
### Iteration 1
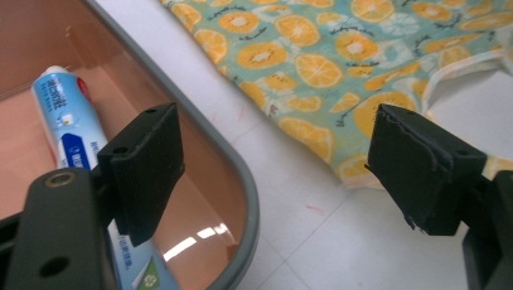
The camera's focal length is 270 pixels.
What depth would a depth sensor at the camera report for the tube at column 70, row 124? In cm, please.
18

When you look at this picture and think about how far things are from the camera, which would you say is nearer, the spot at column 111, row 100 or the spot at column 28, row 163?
spot at column 28, row 163

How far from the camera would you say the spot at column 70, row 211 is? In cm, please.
6

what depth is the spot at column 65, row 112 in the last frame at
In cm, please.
19

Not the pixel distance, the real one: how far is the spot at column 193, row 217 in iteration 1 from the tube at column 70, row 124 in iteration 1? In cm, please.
10


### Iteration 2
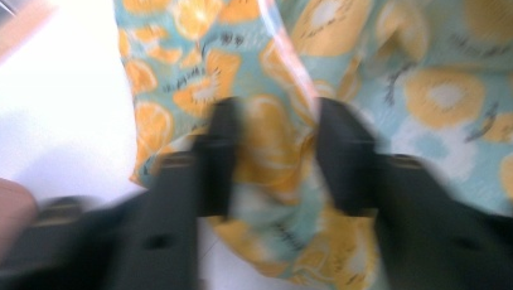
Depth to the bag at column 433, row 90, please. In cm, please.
18

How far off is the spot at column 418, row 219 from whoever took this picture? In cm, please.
6

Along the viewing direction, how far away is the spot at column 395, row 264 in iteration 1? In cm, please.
17


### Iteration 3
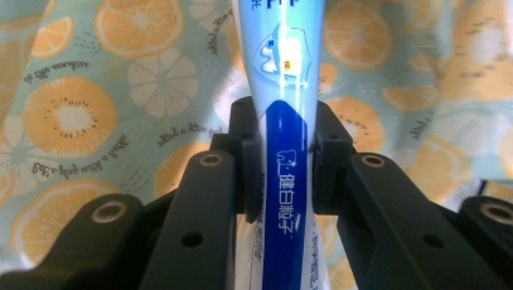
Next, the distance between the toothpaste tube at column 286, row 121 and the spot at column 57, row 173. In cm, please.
13

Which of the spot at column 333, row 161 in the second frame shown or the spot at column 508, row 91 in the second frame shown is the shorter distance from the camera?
spot at column 333, row 161 in the second frame shown

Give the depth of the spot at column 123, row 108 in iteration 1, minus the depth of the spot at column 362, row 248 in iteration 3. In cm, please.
16

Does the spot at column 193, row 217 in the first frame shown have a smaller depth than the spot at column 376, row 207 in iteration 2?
No.

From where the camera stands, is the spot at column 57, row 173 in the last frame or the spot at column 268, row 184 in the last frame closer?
spot at column 268, row 184 in the last frame

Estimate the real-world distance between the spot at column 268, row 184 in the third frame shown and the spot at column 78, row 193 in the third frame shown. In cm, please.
11

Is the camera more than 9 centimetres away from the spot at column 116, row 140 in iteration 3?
Yes.

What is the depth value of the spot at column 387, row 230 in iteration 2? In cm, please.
7

